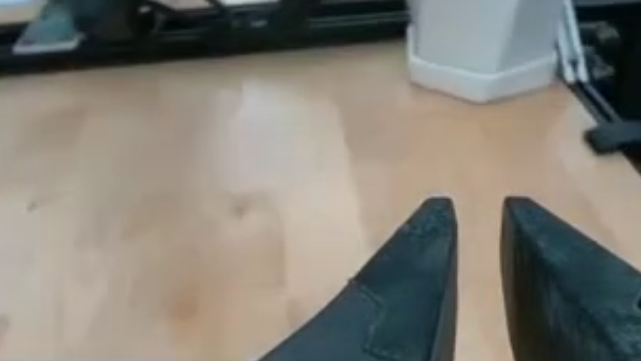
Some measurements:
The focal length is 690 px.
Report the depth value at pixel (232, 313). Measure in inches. 14.3 in
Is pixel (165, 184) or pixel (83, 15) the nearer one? Pixel (83, 15)
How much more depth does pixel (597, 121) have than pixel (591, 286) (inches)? 16.1 in
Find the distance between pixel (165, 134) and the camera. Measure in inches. 20.2 in
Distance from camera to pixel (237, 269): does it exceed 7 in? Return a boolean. True
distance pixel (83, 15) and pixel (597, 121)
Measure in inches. 13.9 in
